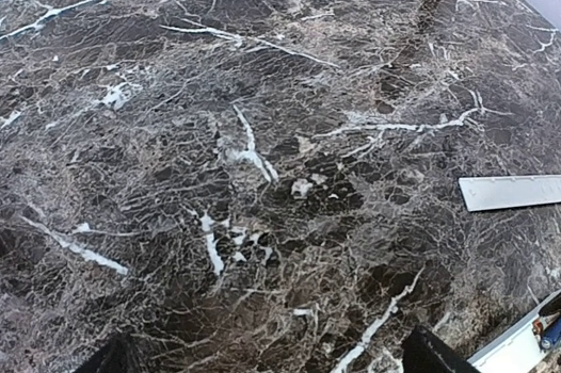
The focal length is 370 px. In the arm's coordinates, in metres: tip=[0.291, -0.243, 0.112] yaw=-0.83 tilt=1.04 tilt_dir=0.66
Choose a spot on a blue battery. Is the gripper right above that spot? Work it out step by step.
Blue battery: pixel (558, 328)
Where the gripper would land: (245, 369)
Offset right in the picture ≈ 0.205 m
Offset up in the picture ≈ -0.004 m
Picture right, in the arm's axes = (cos(yaw), sin(yaw)) = (cos(-0.83), sin(-0.83)) = (0.675, -0.738)
Picture up, in the arm's axes = (-sin(yaw), cos(yaw)) = (0.738, 0.675)
Move = offset right * picture right + offset up * picture up = 0.205 * (0.675, -0.738) + (-0.004) * (0.738, 0.675) = (0.135, -0.154) m
Target = tip + move = (0.291, -0.243) + (0.135, -0.154) = (0.426, -0.397) m
Length of the move = sqrt(0.135^2 + (-0.154)^2) = 0.205 m
Lined up (within 0.02 m)? 0.205 >= 0.02, so no
